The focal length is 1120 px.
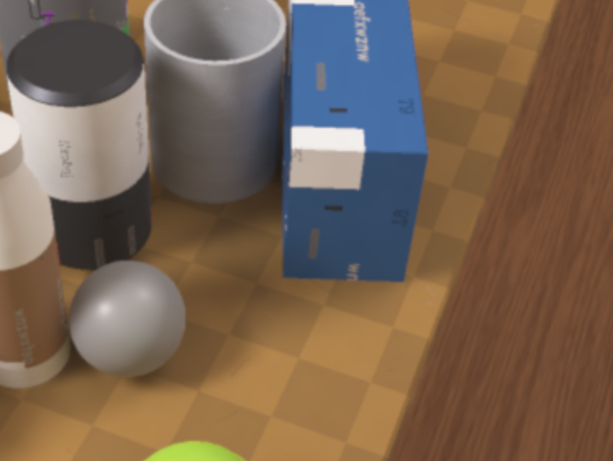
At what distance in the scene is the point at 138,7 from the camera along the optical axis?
77.7 centimetres

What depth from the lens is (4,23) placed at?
2.119 ft

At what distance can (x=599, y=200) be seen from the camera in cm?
187.1

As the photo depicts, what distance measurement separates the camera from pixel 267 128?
0.629 m

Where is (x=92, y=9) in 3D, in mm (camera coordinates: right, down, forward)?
(-121, -125, 633)

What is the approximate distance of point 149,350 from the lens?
52.7 centimetres

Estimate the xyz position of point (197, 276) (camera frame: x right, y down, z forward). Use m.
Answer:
(-0.059, 0.025, 0.608)

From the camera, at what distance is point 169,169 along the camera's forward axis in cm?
64.0

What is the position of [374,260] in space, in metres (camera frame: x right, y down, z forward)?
(0.036, 0.016, 0.601)

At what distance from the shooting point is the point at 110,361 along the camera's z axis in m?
0.528

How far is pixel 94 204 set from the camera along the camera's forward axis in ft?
1.860

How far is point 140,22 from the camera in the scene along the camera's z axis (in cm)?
76.6
